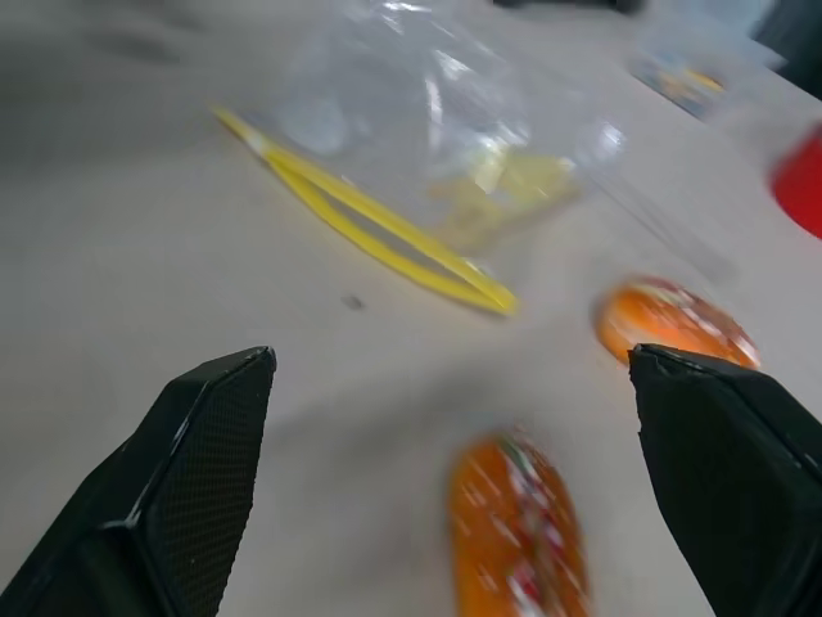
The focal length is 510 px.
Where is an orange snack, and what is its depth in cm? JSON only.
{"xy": [649, 309], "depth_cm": 24.7}
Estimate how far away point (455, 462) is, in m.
0.201
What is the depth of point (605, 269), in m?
0.300
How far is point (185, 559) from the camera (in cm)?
6.3
